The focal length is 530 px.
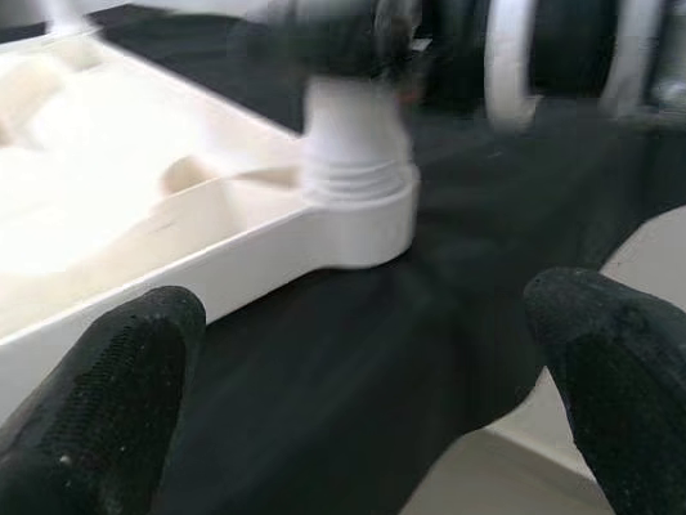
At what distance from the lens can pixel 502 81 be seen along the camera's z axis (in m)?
0.181

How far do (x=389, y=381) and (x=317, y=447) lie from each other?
0.155 ft

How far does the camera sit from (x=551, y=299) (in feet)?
0.306

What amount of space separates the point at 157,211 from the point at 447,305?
153 millimetres

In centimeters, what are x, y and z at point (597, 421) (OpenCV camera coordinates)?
(3.8, 2.5, 8.0)

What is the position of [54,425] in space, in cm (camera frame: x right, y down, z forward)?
(-3.4, 2.0, 6.1)

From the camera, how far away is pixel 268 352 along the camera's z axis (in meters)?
0.234

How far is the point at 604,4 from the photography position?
0.533 ft

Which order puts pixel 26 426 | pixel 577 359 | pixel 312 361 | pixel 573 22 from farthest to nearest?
pixel 312 361, pixel 573 22, pixel 577 359, pixel 26 426

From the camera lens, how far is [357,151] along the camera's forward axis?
0.256 meters

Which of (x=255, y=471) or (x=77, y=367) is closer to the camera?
(x=77, y=367)

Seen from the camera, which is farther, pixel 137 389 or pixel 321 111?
pixel 321 111

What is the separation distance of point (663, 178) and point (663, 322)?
16.80 inches

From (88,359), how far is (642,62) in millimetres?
180

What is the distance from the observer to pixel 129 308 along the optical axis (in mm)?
83

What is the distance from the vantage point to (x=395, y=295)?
0.267 meters

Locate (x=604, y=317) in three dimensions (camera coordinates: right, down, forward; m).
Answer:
(0.038, 0.009, 0.077)

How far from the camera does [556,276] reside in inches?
3.80

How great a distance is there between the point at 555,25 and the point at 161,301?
15.3cm

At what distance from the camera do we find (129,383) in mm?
71

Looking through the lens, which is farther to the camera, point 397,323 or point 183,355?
point 397,323

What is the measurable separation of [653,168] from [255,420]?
392 mm

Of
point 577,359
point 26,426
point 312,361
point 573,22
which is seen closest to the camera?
point 26,426
